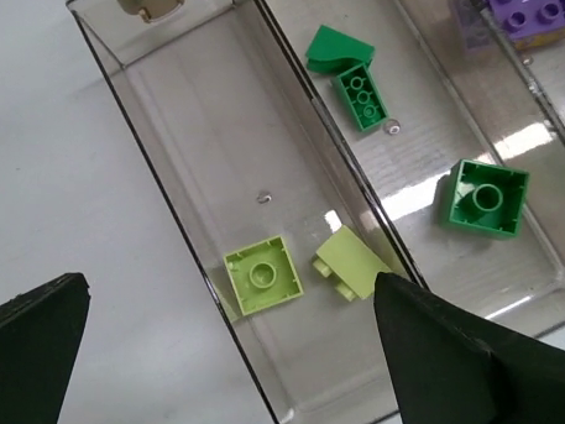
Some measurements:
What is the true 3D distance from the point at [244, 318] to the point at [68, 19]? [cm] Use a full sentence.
Measured in 3D, the distance from the point at [244, 318] to the point at [68, 19] is 20.7 cm.
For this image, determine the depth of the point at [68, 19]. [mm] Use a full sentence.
The point at [68, 19] is at a depth of 286 mm.
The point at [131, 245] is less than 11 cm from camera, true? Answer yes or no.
No.
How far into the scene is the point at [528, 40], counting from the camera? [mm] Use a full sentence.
The distance between the lens and the point at [528, 40] is 258 mm.
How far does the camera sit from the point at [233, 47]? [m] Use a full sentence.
The camera sees the point at [233, 47] at a depth of 0.279 m.
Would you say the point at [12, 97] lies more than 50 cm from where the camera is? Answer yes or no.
No.
